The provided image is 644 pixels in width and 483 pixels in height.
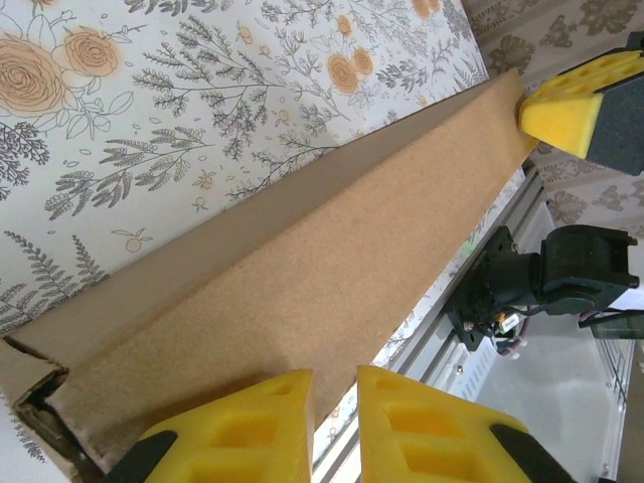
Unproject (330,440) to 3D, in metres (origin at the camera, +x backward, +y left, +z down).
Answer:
(-0.304, -0.004, 0.155)

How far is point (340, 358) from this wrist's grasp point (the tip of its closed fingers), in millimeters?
21

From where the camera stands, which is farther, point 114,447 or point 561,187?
point 561,187

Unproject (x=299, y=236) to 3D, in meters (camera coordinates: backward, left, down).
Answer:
(-0.109, 0.007, -0.001)

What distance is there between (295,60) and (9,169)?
23.0 cm

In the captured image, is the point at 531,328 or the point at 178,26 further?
the point at 531,328

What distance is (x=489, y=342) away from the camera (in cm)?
49.5

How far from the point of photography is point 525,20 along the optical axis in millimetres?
601

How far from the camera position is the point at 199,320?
3.46 inches

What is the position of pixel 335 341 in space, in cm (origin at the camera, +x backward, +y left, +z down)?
(-11.4, -0.3, 2.9)

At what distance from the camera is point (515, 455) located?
56 mm

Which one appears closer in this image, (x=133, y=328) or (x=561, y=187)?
(x=133, y=328)

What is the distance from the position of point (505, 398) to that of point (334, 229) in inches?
19.33

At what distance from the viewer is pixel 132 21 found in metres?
0.248

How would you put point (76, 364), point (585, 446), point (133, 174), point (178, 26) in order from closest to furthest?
point (76, 364), point (133, 174), point (178, 26), point (585, 446)

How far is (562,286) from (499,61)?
431 millimetres

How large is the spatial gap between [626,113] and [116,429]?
0.248m

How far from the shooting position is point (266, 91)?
0.313 meters

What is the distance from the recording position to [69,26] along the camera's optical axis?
22.3 cm

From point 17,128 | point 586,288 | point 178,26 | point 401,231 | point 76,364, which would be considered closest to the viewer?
point 76,364

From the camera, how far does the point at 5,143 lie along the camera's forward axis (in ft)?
0.641

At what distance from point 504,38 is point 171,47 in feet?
1.882

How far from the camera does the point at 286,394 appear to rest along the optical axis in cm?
7.7

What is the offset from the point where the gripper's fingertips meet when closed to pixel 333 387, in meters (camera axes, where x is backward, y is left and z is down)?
(-0.018, -0.001, 0.007)

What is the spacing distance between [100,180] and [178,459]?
207 mm

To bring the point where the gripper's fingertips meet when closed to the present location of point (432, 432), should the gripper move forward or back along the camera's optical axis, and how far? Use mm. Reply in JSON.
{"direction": "back", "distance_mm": 22}

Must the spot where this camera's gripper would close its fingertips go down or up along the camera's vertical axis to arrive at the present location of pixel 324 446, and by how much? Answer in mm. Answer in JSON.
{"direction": "down", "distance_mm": 123}
